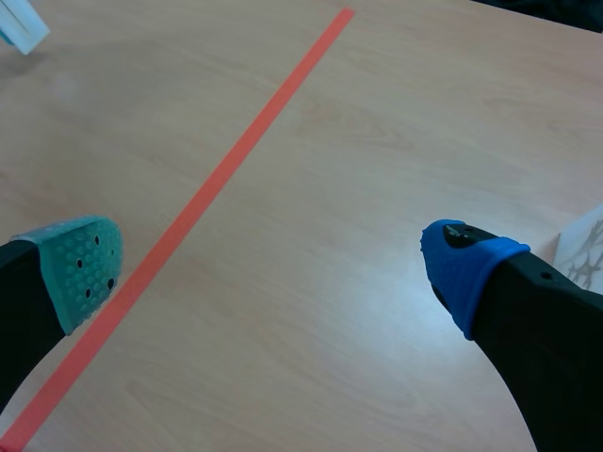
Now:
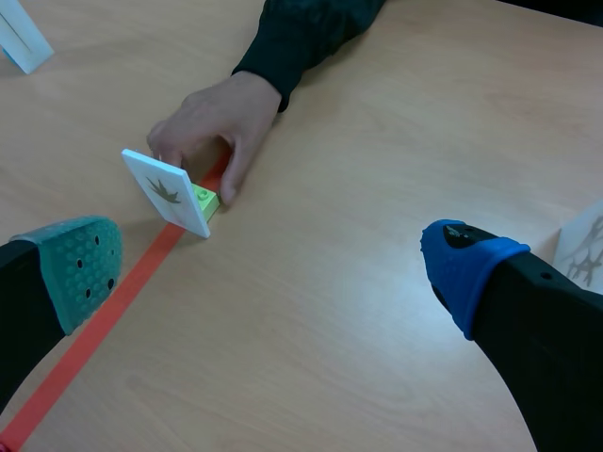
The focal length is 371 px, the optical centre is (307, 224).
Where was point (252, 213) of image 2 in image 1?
[252, 217]
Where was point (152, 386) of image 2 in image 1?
[151, 390]
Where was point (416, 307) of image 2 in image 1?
[415, 311]
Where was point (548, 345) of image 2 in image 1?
on the gripper
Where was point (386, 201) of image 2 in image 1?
[385, 206]
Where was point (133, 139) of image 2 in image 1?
[133, 144]
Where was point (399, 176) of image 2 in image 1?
[397, 180]
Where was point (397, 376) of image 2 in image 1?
[396, 380]
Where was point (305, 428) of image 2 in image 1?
[304, 433]
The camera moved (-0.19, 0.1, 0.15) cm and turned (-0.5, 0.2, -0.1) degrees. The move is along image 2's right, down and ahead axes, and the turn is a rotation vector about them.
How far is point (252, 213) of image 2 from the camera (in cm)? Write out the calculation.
Match in image 1: (252, 217)
Lens distortion: small
Without the rotation = (252, 217) rotated by (0.5, -0.2, 0.1) degrees = (251, 214)
Disparity in x = 251 − 252 = -1 px, too small to triangulate
Depth ≈ 36.5 cm
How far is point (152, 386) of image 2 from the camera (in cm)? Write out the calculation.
Match in image 1: (151, 390)
Lens distortion: small
Without the rotation = (151, 390) rotated by (0.5, -0.2, 0.1) degrees = (150, 386)
Disparity in x = 150 − 152 = -2 px, too small to triangulate
Depth ≈ 29.2 cm
